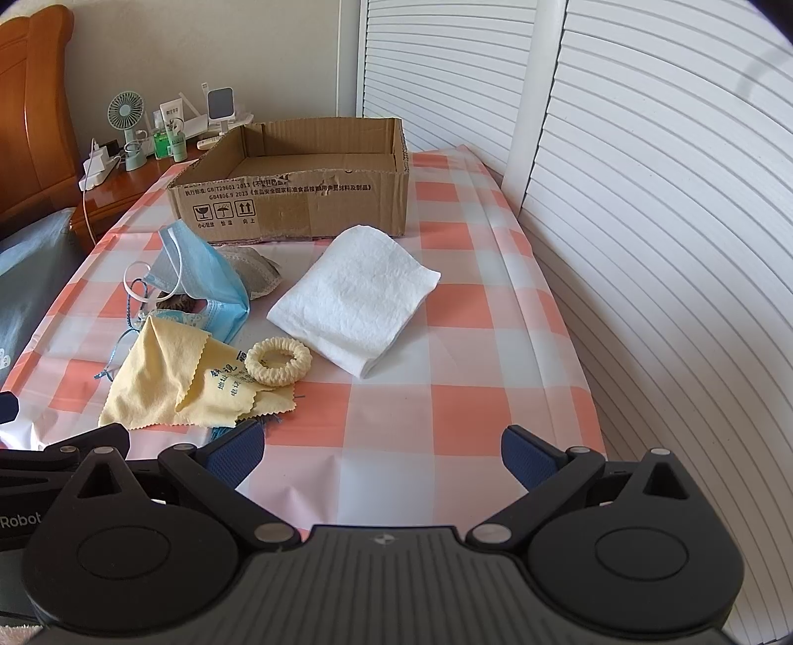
the cream scrunchie at (276, 377) width, estimated:
48 mm
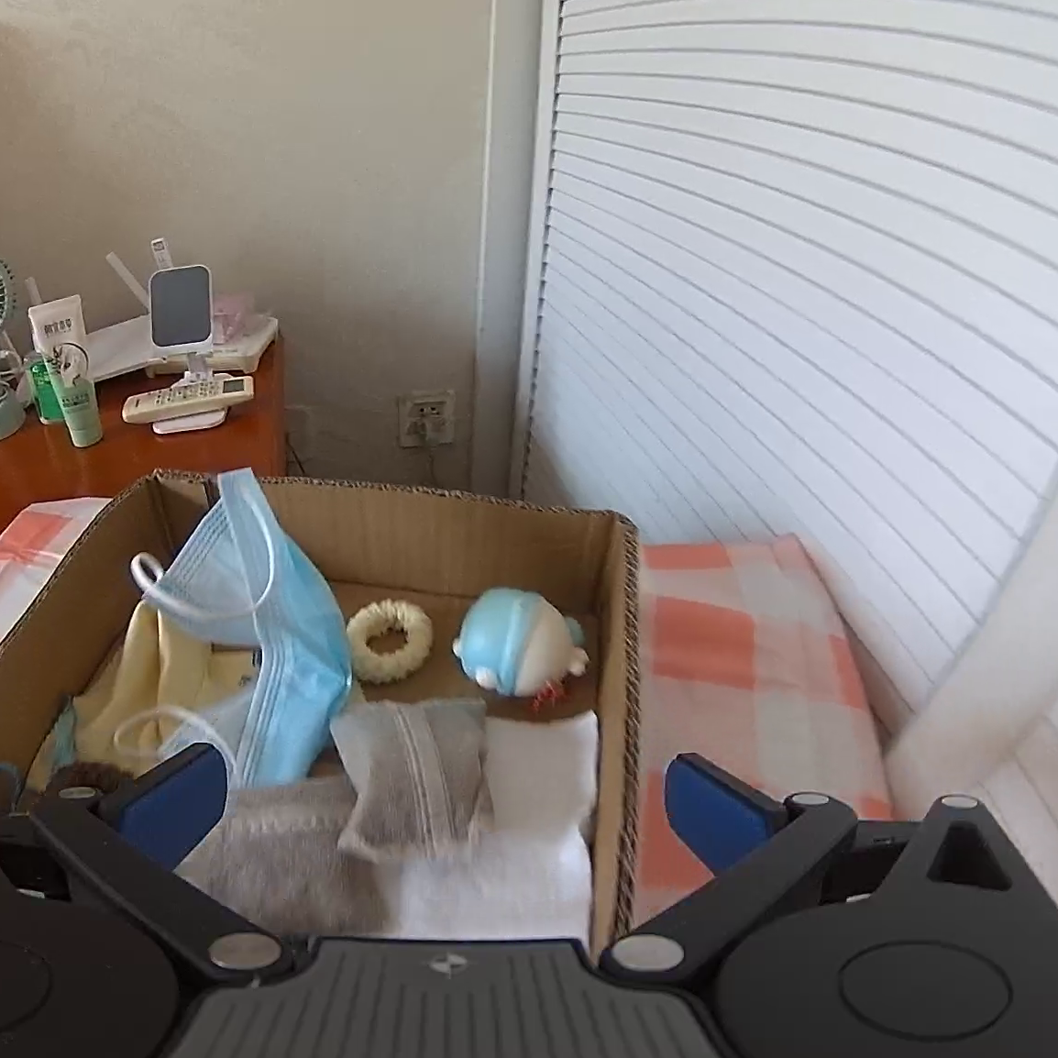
the small blue toy at (514, 647) width, estimated:
49 mm
